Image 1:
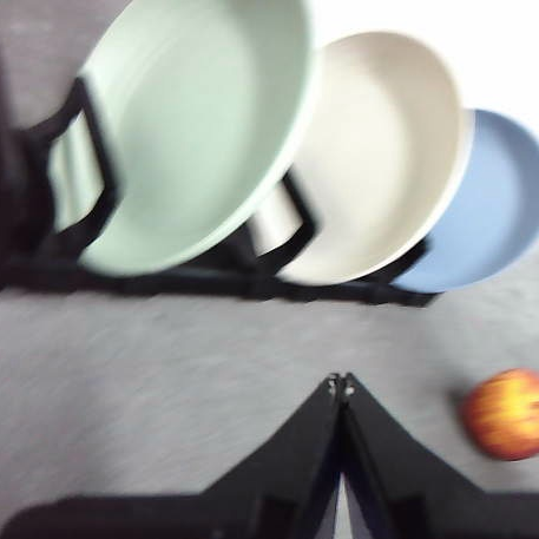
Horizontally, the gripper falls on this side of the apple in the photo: left
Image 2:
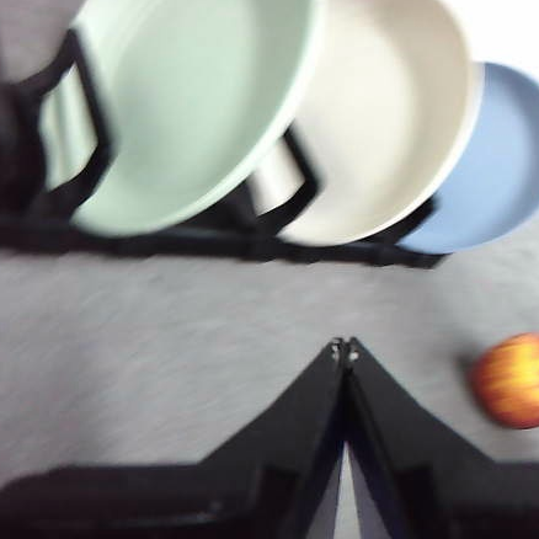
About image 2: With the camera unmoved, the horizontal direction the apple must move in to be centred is left.
